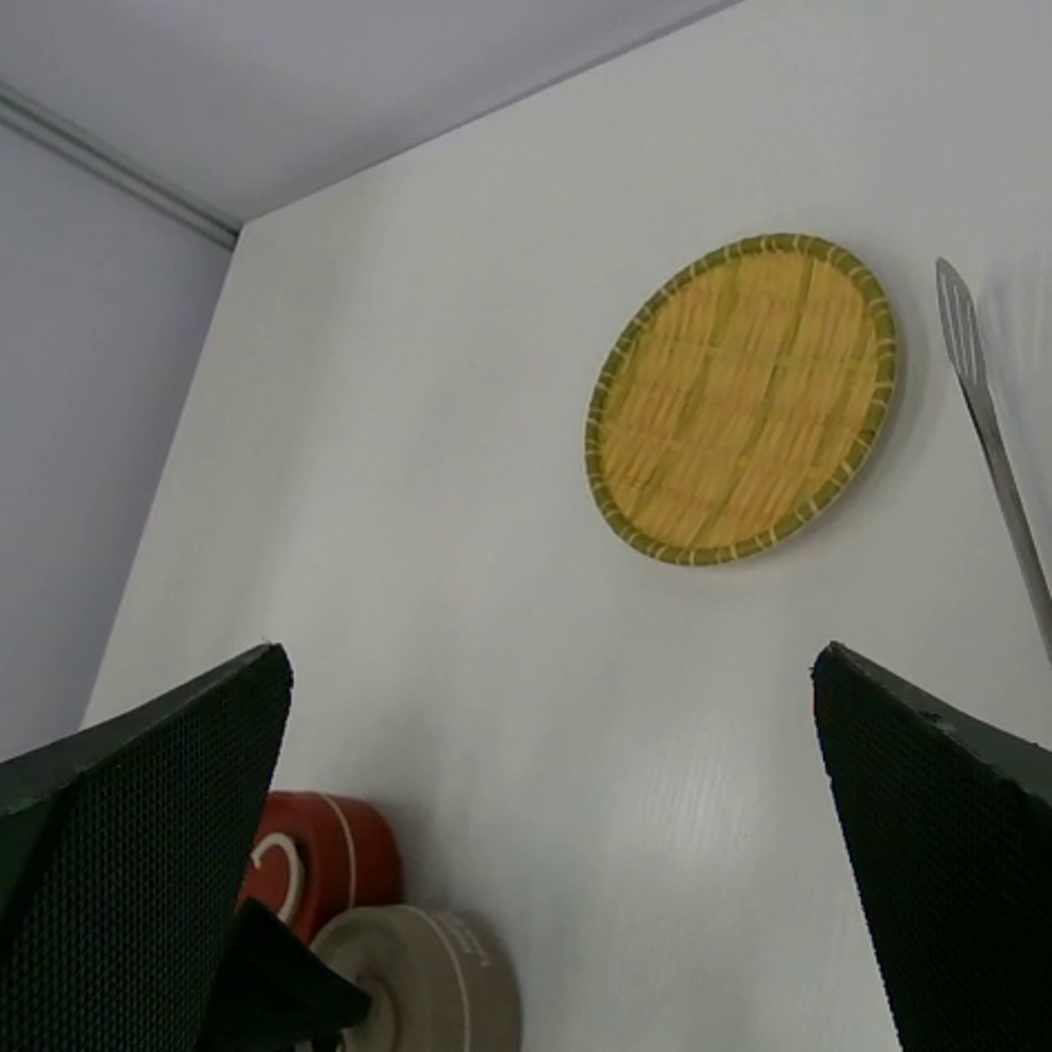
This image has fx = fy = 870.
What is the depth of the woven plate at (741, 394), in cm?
41.9
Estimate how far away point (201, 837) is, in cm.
11.3
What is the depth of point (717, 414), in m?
0.455
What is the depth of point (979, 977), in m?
0.090
